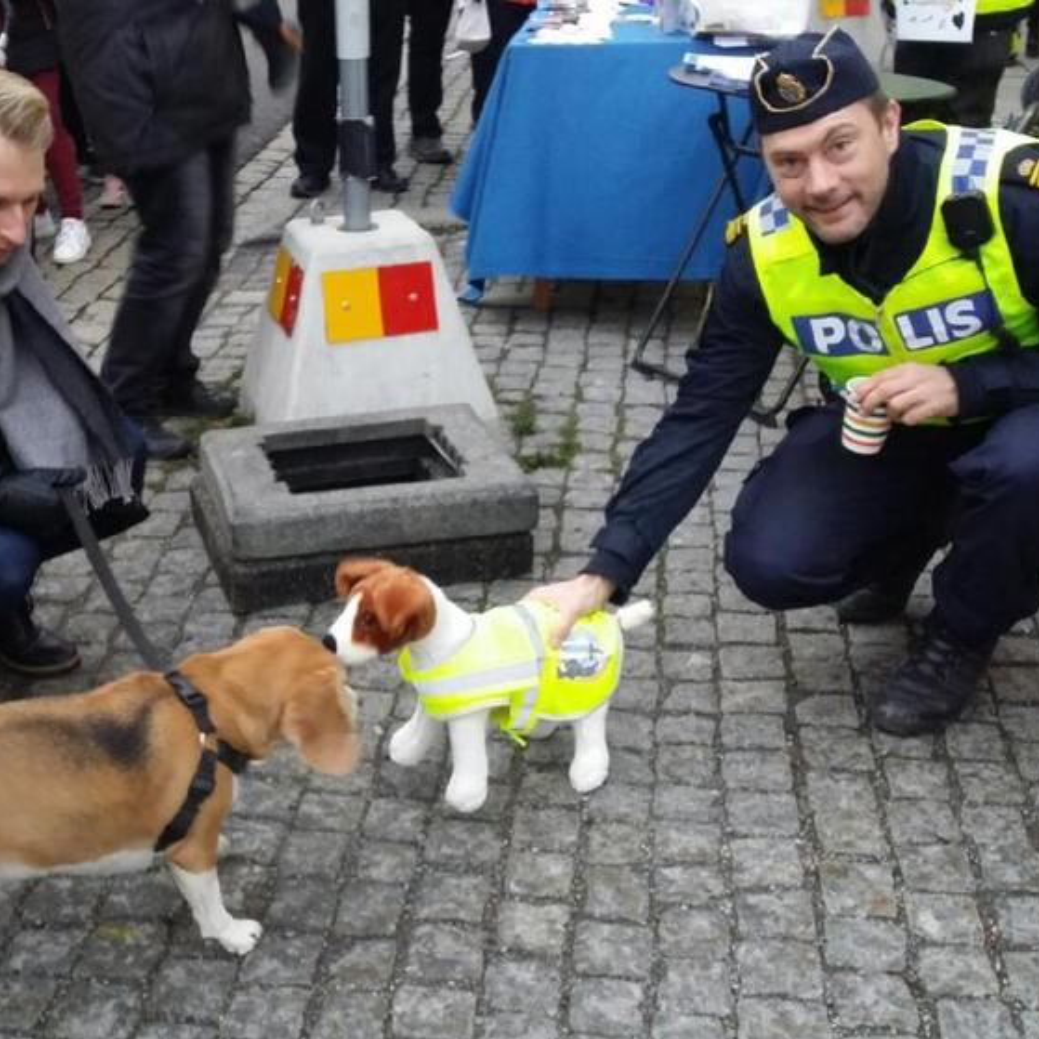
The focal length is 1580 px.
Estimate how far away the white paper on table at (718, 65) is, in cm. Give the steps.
Edge pixels: (681, 64), (753, 69)
Actual span ≈ 25.3 cm
Span in the image = √((753 - 681)² + (69 - 64)²) = 72 px
Depth = focal length × actual span / span in the image = 1580 × 25.3 / 72 = 555.2 cm
